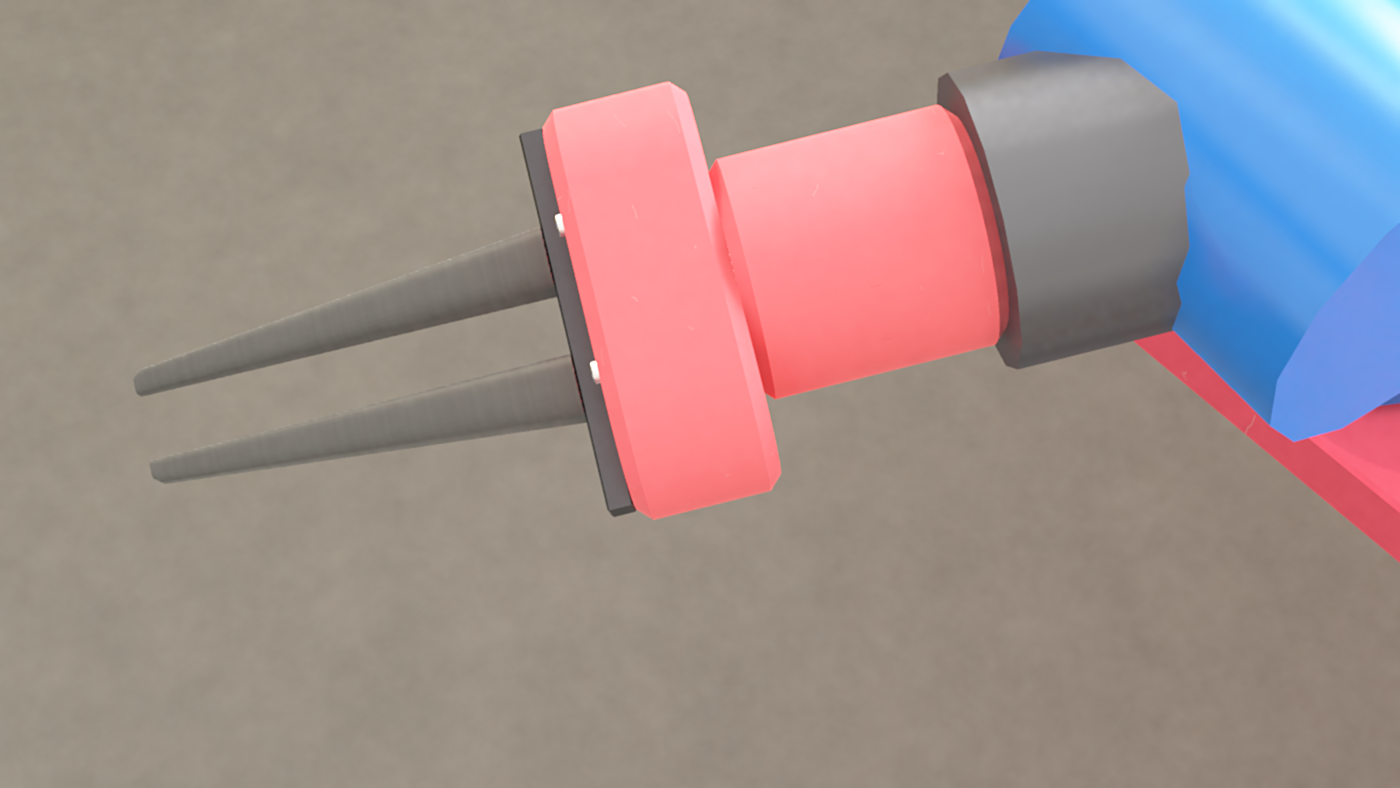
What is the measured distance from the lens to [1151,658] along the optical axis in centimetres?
166.8

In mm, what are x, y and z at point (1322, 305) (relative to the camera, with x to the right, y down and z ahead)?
(125, -18, 405)

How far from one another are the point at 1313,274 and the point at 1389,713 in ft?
4.396

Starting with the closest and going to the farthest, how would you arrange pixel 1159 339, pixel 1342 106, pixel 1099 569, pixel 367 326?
pixel 1342 106, pixel 367 326, pixel 1159 339, pixel 1099 569

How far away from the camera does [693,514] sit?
1748 millimetres

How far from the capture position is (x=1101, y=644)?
5.497 feet

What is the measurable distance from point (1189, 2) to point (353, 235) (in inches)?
61.62

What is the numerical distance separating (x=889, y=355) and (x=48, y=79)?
1781 mm

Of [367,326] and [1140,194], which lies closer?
[1140,194]

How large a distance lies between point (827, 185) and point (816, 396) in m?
1.391

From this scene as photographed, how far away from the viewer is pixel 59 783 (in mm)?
1593

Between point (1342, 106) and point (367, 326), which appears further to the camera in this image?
point (367, 326)

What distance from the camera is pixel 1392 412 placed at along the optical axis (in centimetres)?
80.3

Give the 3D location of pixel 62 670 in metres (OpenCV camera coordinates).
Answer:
(-0.524, 0.227, 1.652)

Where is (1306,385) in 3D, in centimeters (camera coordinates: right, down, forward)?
(13.1, -0.2, 43.3)

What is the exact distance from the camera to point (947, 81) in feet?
1.485

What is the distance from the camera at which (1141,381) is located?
1837 mm

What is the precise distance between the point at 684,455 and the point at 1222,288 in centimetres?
11.9

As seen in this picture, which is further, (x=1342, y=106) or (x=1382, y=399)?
(x=1382, y=399)

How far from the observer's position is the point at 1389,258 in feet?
1.339

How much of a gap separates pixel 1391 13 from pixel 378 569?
4.512 ft

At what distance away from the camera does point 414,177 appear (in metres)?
1.976

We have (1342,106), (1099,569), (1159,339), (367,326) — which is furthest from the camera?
(1099,569)
